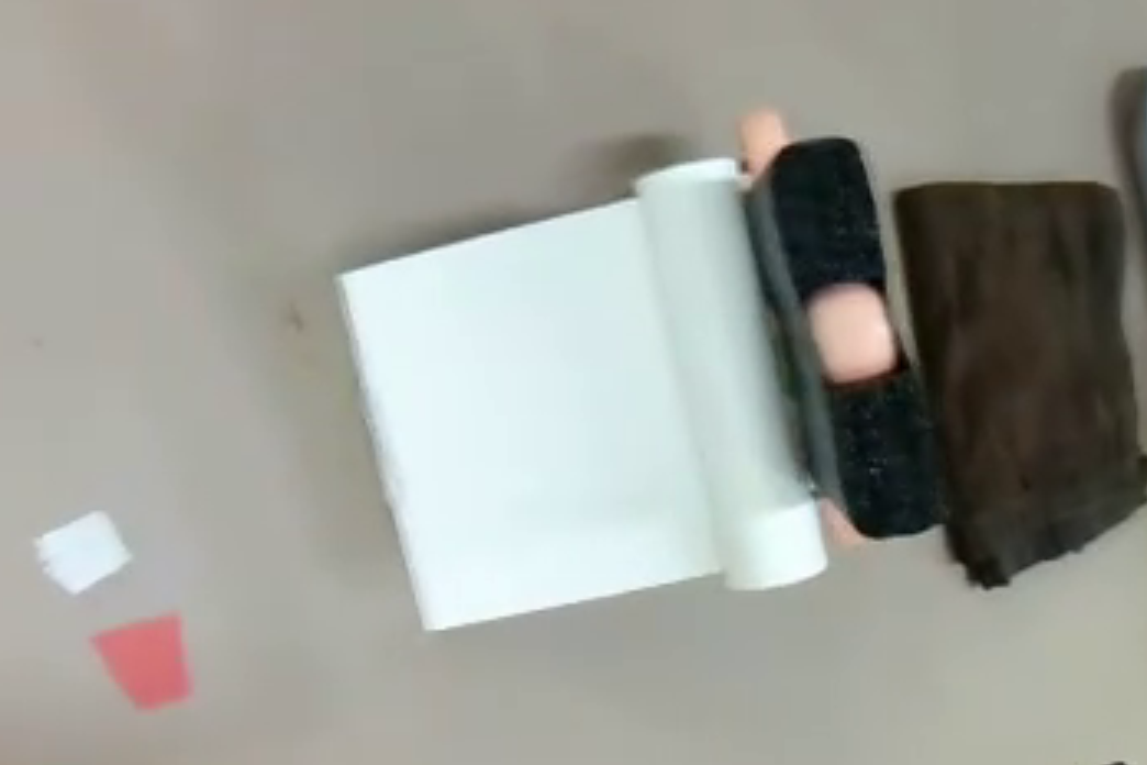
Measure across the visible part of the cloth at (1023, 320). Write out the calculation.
Physical size ~ 16.4 cm
Opposite edges: (1005, 187), (1057, 556)
Size in pixels = sqrt((1057 - 1005)**2 + (556 - 187)**2) = 373 px
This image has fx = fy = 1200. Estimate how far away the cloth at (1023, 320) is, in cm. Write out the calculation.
Depth = focal length * physical size / size in pixels = 1200 * 16.4 / 373 = 52.8 cm
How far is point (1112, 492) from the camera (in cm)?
53.2
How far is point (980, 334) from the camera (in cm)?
48.4
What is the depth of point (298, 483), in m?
0.310
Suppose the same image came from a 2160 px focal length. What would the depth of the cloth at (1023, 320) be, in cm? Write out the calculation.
Depth = focal length * physical size / size in pixels = 2160 * 16.4 / 373 = 95.0 cm
